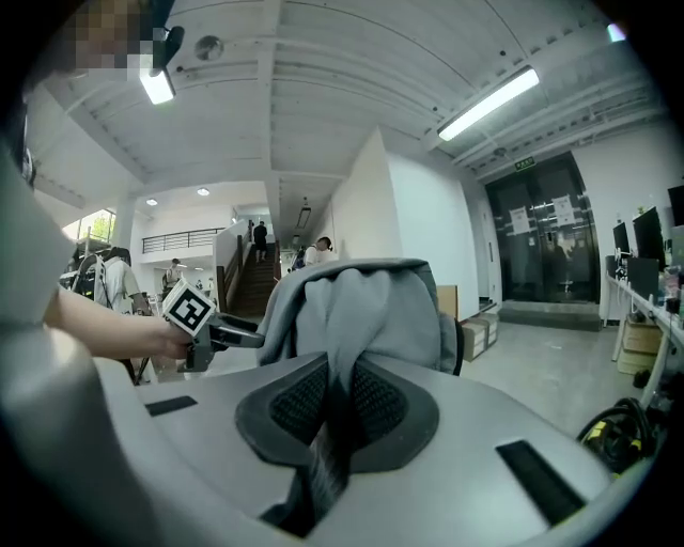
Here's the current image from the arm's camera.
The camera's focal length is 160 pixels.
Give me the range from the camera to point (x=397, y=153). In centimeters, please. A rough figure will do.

It's 161 cm away.

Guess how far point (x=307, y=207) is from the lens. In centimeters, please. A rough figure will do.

328 cm.

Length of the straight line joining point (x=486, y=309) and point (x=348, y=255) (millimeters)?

Approximately 2569 mm.

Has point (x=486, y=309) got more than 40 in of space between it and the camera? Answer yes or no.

yes

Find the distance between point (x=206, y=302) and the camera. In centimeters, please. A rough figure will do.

About 23 cm from the camera.

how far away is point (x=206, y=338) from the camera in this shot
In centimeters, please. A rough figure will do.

Roughly 23 cm from the viewpoint.

